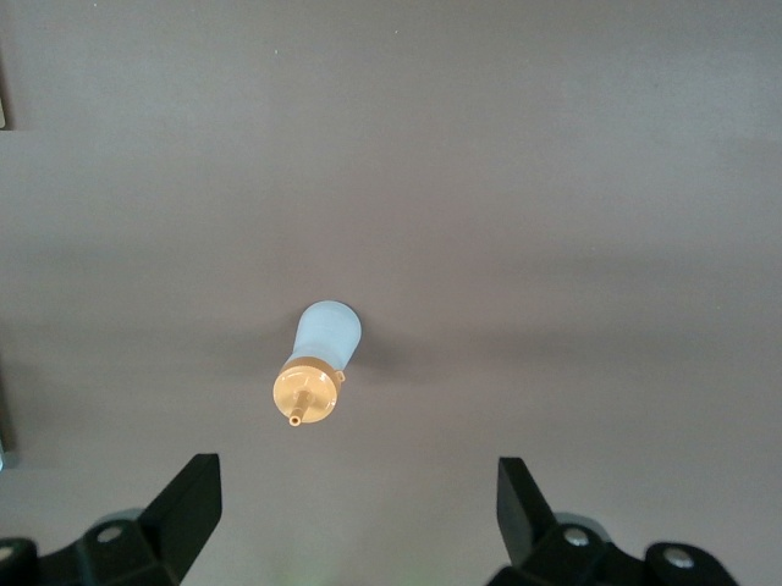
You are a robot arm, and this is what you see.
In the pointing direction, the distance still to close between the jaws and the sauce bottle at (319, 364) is 230 millimetres.
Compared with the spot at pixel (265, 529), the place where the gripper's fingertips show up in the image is higher.
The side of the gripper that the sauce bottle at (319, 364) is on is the left.
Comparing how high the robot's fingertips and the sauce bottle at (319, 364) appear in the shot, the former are lower.
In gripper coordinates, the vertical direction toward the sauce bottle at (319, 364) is down.
